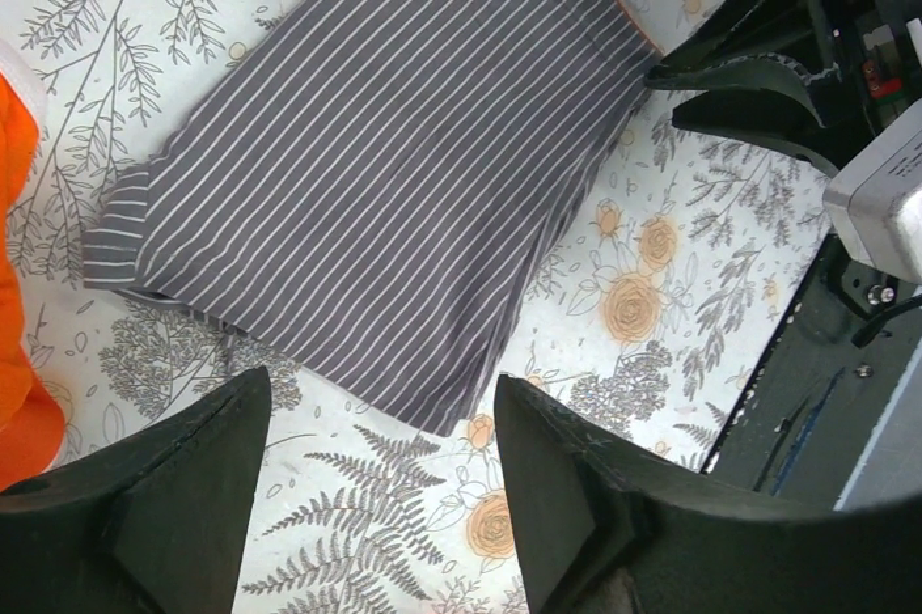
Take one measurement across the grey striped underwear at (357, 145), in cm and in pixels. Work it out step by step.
Actual size: about 18.3 cm
Edges: (228, 77), (549, 248)
Apparent size = sqrt((549 - 228)^2 + (248 - 77)^2) = 364 px
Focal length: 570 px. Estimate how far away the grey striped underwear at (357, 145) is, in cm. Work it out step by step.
Depth = focal length * actual size / apparent size = 570 * 18.3 / 364 = 28.7 cm
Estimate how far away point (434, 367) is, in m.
0.295
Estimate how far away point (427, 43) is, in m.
0.277
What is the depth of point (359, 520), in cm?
29.1
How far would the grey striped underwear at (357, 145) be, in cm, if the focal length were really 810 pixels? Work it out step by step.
Depth = focal length * actual size / apparent size = 810 * 18.3 / 364 = 40.7 cm
